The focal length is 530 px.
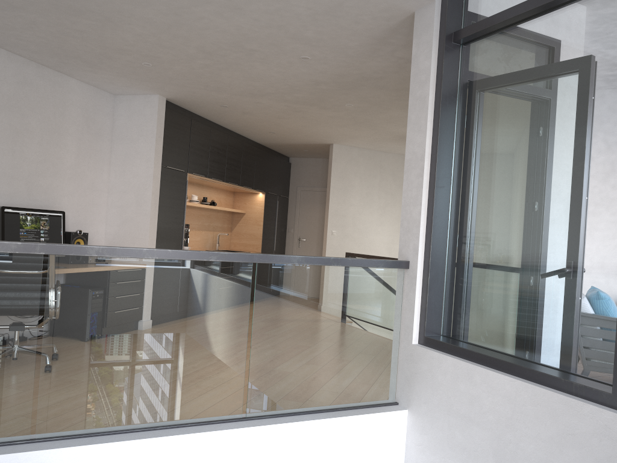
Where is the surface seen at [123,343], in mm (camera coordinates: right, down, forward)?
(-894, 542, 2577)

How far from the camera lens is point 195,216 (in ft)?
27.1

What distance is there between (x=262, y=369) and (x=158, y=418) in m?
0.58

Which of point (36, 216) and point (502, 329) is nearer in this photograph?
point (502, 329)

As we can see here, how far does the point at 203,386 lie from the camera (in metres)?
2.77

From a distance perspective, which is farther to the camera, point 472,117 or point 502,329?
point 472,117

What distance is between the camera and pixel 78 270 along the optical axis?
2.48 metres

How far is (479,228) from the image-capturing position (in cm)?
305

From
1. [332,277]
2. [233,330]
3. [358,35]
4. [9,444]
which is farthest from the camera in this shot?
[358,35]

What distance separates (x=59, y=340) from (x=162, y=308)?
0.48 meters

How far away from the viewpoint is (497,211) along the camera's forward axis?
2.94 metres

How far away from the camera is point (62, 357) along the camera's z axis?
2458mm

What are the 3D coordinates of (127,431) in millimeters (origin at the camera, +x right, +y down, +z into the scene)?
(-877, 970, 2588)

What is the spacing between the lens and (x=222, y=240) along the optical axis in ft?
30.1

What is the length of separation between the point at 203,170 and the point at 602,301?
5.67 metres

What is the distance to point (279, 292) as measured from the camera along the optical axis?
295 cm

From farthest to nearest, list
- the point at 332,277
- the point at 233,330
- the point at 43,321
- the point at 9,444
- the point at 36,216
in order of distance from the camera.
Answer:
the point at 36,216
the point at 43,321
the point at 332,277
the point at 233,330
the point at 9,444

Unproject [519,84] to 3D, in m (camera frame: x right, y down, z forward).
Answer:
(1.13, -0.79, 2.86)

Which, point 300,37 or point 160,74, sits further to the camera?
point 160,74

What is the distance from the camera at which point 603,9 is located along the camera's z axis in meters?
2.45

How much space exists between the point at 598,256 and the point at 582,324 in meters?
0.32

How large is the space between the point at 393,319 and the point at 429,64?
1587 mm

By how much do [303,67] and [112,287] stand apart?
2.95 m
